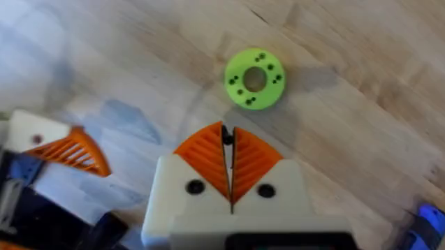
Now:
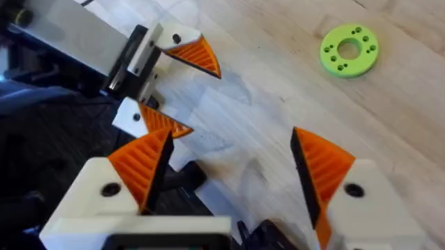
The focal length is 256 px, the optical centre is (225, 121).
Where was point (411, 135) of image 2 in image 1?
[318, 158]
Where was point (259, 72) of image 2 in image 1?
[161, 108]
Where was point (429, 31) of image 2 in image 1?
[332, 50]
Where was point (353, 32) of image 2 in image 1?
[257, 59]
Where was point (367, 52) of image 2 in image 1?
[274, 82]
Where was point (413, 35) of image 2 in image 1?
[318, 55]
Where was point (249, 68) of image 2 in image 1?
[149, 104]
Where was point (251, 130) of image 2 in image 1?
hidden
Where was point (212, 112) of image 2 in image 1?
[116, 159]
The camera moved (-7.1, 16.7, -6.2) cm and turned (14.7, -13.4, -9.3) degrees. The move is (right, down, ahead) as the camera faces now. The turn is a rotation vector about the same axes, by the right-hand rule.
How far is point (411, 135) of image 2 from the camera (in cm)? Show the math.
In image 1: (318, 158)
Lens distortion: small
With the camera's turn undone = (318, 158) rotated by (-14.7, 13.4, 9.3) degrees = (391, 263)
Parallax in y = 263 - 135 = 128 px
Pixels from centre = 263 - 121 = 142 px
Depth = (focal length · move down - pixels from centre · move ahead) / parallax = (256 · 16.7 - 142 · (-6.2)) / 128 = (4275.2 - (-880.4)) / 128 = 5155.6 / 128 = 40.3 cm
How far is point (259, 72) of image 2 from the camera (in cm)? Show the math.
In image 1: (161, 108)
Lens distortion: small
With the camera's turn undone = (161, 108) rotated by (-14.7, 13.4, 9.3) degrees = (219, 169)
Parallax in y = 169 - 72 = 97 px
Pixels from centre = 169 - 121 = 48 px
Depth = (focal length · move down - pixels from centre · move ahead) / parallax = (256 · 16.7 - 48 · (-6.2)) / 97 = (4275.2 - (-297.6)) / 97 = 4572.8 / 97 = 47.1 cm
